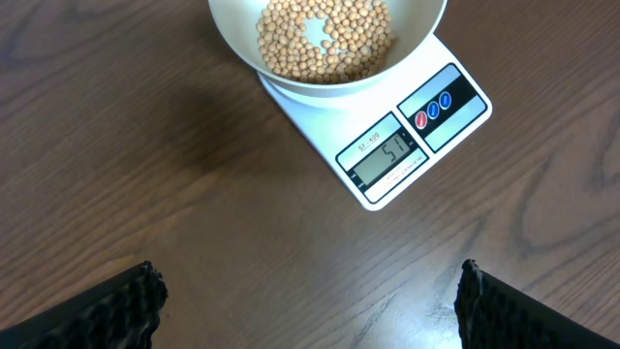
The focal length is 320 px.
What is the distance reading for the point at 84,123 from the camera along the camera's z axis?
0.316 metres

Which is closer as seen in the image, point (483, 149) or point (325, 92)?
point (325, 92)

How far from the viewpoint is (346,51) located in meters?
0.271

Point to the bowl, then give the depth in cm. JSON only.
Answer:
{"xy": [232, 44], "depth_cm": 21.4}

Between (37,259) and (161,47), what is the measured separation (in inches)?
9.46

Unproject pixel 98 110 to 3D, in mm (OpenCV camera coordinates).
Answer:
(-219, -66, 318)

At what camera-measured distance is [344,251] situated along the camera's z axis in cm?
29.4

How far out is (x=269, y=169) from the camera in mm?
305

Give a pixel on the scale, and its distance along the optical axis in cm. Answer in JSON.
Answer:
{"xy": [407, 150], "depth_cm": 28.7}

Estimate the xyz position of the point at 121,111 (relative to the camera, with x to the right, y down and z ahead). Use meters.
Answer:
(-0.194, -0.063, 0.317)

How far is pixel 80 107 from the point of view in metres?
0.319

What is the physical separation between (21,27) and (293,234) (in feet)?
1.195

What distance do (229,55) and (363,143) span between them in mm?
167

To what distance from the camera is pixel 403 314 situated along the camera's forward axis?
285 mm

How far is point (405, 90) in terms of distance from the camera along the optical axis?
0.950 feet

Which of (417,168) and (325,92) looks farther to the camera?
(417,168)

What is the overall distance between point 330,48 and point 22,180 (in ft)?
1.075

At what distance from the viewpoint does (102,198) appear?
305 millimetres

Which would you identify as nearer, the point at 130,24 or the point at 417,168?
the point at 417,168
